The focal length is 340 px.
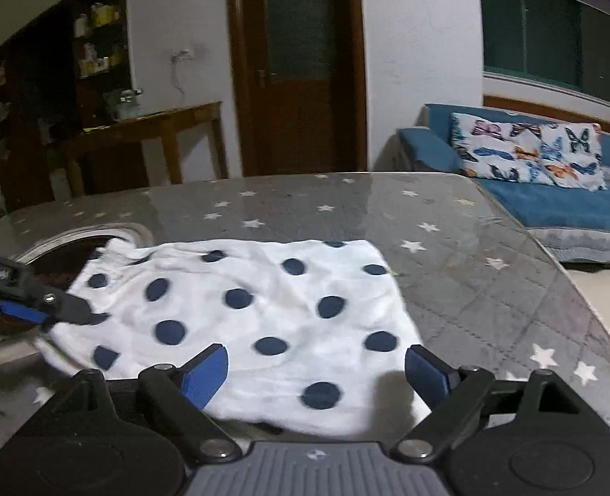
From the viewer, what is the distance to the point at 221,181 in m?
0.602

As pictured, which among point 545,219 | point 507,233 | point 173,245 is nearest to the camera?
point 173,245

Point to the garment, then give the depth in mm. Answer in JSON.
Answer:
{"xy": [270, 298], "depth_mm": 229}

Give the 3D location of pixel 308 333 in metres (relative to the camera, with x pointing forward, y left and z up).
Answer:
(0.197, -0.002, -0.051)

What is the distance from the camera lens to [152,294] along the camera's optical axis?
0.737 feet

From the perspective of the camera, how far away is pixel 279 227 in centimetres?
39.6

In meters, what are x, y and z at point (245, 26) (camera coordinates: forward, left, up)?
(1.885, 0.403, 1.494)

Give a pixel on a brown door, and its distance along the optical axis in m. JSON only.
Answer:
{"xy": [293, 67], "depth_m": 2.153}

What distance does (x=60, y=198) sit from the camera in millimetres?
2996

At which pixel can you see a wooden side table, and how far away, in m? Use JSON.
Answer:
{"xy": [157, 126], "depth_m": 1.457}

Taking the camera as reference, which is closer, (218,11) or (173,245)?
(173,245)

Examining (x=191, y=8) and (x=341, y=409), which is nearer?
(x=341, y=409)

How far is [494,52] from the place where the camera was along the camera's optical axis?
2176 mm

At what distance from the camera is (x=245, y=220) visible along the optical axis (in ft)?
1.389

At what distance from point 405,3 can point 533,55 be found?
1.448 metres

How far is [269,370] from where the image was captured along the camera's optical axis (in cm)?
16.7

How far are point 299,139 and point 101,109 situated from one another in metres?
1.766

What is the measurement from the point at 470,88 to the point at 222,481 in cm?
234.6

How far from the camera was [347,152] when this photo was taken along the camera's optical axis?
2350 millimetres

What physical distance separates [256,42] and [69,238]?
2116 millimetres
